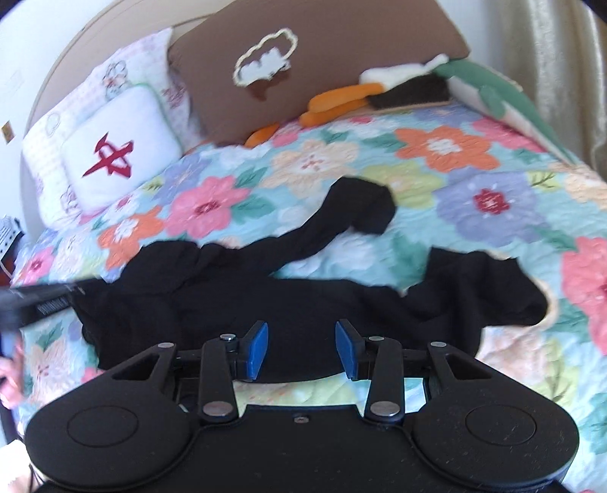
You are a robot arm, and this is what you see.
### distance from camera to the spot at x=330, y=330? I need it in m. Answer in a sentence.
Its depth is about 0.23 meters.

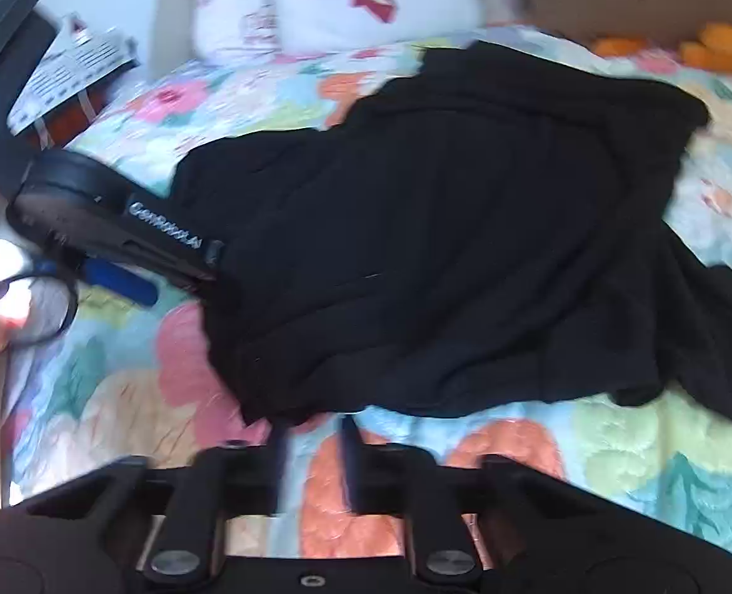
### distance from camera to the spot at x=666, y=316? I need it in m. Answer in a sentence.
Its depth is about 0.20 meters.

